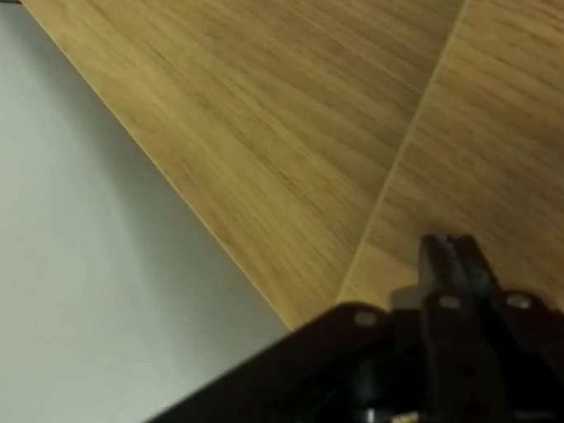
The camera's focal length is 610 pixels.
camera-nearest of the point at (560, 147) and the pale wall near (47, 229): The point at (560, 147)
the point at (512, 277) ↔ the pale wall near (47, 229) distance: 13.2 in
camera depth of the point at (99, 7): 17.0 in
